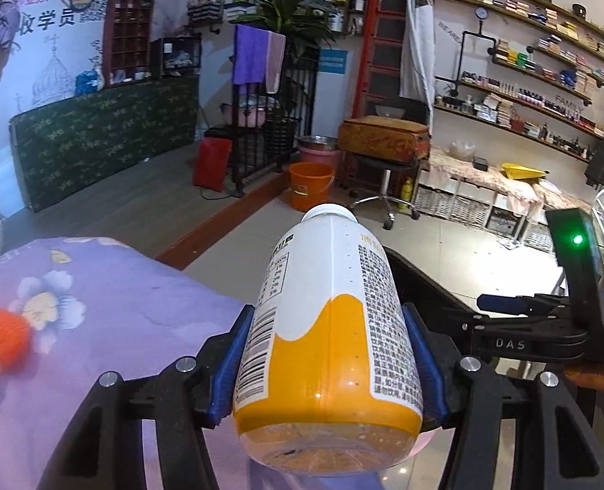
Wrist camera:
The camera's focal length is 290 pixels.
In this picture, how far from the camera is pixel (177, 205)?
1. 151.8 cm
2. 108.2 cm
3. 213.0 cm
1. 151.8 cm
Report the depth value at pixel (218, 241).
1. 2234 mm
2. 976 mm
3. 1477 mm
3. 1477 mm
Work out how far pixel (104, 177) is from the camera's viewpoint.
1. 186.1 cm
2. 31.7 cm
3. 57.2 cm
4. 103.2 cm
1. 186.1 cm
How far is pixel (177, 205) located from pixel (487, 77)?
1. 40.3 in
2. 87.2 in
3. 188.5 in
2. 87.2 in
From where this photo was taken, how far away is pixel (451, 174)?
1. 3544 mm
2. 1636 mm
2. 1636 mm
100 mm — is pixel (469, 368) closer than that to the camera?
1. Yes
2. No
1. Yes
